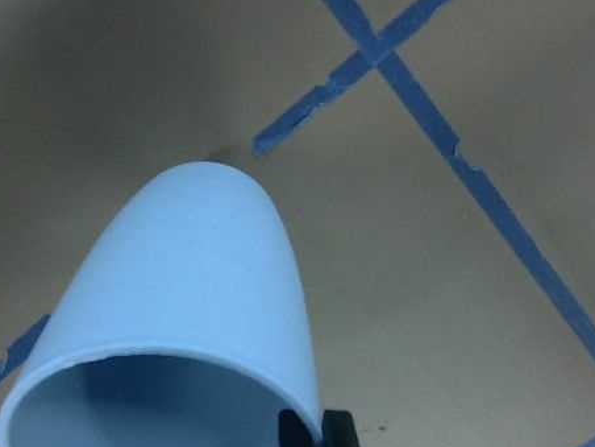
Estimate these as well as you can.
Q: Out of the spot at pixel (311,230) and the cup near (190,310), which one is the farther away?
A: Farther: the spot at pixel (311,230)
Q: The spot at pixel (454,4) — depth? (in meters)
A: 0.24m from the camera.
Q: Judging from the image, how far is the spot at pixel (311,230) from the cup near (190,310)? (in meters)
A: About 0.14m, straight-line.
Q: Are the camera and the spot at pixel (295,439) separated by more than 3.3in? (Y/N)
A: Y.
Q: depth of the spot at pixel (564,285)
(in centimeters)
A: Close to 30cm.
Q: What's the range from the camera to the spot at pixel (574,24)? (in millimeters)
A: It's about 255mm away.
